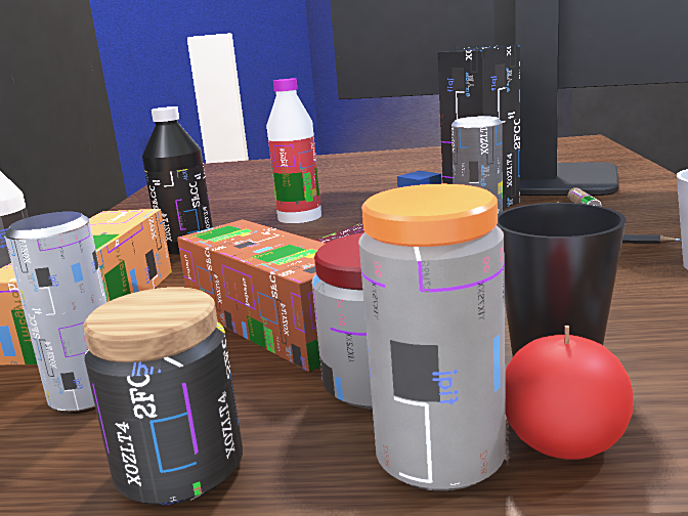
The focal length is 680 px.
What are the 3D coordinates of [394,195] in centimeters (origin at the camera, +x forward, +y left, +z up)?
(35.7, -2.7, 3.3)

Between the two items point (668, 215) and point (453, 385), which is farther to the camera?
point (668, 215)

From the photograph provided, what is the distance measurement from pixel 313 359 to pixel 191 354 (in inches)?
6.40

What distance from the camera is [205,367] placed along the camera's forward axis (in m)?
0.356

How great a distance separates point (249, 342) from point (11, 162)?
2.144 feet

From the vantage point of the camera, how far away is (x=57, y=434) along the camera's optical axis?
450 mm

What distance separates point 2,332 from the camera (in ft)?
1.795

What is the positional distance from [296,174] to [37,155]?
1.585 feet

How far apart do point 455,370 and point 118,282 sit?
1.296ft

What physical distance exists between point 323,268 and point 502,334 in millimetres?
129

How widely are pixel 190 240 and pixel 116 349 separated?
10.78 inches

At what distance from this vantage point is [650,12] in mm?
878

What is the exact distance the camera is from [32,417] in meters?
0.475

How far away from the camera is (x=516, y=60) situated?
83.5 cm

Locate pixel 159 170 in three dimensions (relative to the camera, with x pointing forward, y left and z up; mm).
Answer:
(778, 212, 100)

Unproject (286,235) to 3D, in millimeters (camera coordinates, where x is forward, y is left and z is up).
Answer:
(593, 51, 19)

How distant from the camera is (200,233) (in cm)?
62.2

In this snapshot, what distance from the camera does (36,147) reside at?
3.563 ft

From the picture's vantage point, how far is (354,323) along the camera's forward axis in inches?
16.63
